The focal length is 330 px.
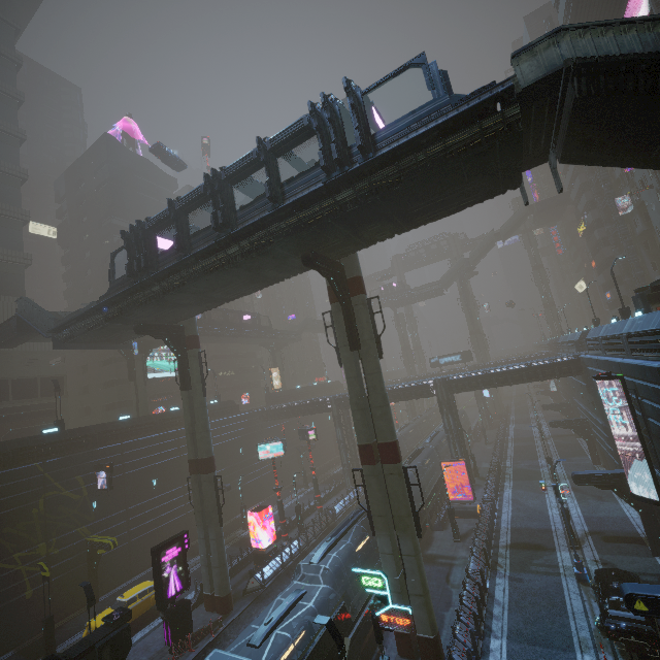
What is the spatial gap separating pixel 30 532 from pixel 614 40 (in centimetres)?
4144

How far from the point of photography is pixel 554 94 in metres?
10.3

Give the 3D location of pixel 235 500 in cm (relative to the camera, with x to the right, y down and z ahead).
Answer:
(-1188, 2150, 4156)

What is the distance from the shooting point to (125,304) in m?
19.8

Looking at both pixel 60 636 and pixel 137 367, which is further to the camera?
pixel 137 367

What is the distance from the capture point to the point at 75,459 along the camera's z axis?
2834 centimetres

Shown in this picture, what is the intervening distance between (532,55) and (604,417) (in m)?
29.2

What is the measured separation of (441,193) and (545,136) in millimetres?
4080

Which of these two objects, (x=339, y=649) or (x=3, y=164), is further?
(x=3, y=164)

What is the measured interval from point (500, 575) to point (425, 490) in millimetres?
9913

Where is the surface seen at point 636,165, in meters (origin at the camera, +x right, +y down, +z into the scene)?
(10.99, -5.89, 11.82)

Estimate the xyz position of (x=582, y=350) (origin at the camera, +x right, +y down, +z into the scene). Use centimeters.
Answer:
(2557, 204, 3347)

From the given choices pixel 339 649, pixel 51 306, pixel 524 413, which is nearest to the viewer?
pixel 339 649

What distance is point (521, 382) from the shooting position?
106 ft

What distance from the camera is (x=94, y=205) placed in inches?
1994

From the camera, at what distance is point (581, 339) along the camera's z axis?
110 ft

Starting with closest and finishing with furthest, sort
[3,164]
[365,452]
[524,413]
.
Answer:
1. [365,452]
2. [3,164]
3. [524,413]

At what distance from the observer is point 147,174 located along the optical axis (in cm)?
5509

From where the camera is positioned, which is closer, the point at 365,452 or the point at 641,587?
the point at 641,587

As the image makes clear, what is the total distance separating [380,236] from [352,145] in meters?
4.62

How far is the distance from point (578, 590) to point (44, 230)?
4288 inches

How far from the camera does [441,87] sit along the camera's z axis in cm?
1098

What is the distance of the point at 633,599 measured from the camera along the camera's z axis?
11133mm
